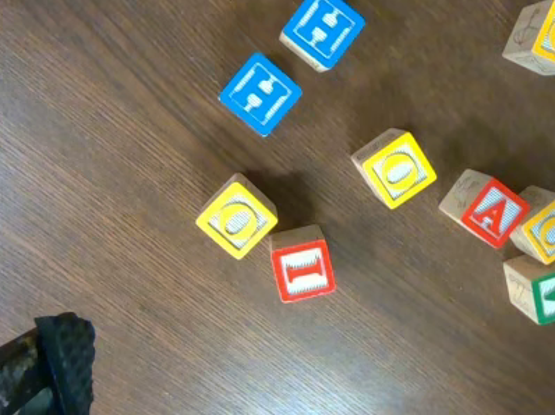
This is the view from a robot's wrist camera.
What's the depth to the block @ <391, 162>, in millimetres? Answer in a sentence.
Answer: The range from the camera to the block @ <391, 162> is 234 mm.
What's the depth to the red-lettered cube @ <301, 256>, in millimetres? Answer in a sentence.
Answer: The range from the camera to the red-lettered cube @ <301, 256> is 236 mm.
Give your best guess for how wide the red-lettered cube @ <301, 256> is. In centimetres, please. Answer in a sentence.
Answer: For the red-lettered cube @ <301, 256>, the width is 3.0 cm.
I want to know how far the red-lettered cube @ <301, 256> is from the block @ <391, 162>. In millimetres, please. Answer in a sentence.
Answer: The distance of the red-lettered cube @ <301, 256> from the block @ <391, 162> is about 67 mm.
